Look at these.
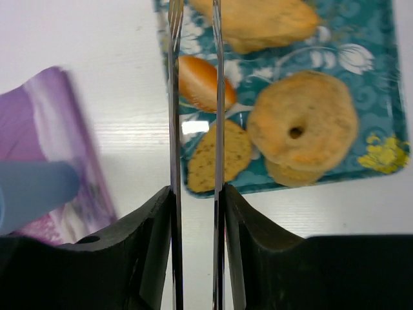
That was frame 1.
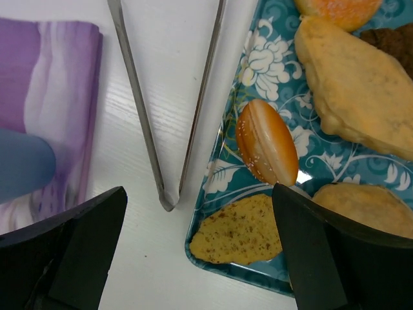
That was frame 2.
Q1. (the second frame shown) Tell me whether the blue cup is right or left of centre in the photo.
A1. left

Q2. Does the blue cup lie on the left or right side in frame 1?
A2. left

